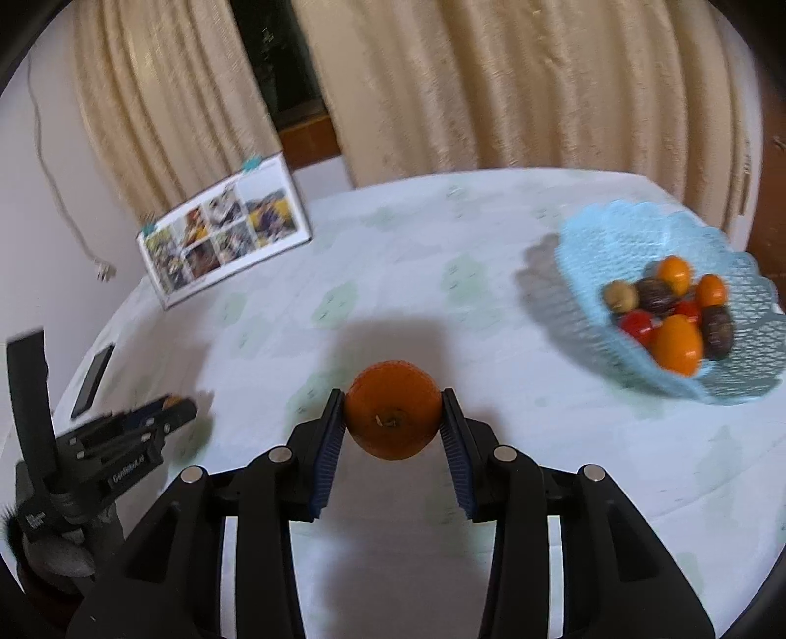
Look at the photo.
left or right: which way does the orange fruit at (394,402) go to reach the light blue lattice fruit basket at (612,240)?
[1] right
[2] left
1
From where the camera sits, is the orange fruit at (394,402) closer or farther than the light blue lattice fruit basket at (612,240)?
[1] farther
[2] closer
2
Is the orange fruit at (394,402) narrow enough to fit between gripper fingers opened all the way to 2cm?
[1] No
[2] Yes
1
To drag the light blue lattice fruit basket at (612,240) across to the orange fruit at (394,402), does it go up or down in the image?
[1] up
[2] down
2
